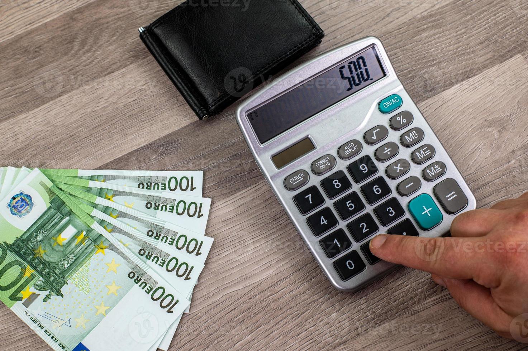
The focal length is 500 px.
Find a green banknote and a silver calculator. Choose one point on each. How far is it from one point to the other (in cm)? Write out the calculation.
Green banknote: at (150, 201), depth ≈ 37.7 cm
Silver calculator: at (352, 159), depth ≈ 34.5 cm
Difference in the image plane ≈ 15.2 cm
Depth difference = 37.7 - 34.5 = 3.2 cm
Total distance = sqrt(difference in the image plane^2 + depth difference^2) = sqrt(15.2^2 + 3.2^2) = 15.5 cm
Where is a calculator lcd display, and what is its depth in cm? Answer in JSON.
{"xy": [317, 95], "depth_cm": 35.1}
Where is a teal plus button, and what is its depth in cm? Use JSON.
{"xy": [425, 211], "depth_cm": 33.6}
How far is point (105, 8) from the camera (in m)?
0.392
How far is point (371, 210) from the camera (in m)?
0.340
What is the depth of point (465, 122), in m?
0.369
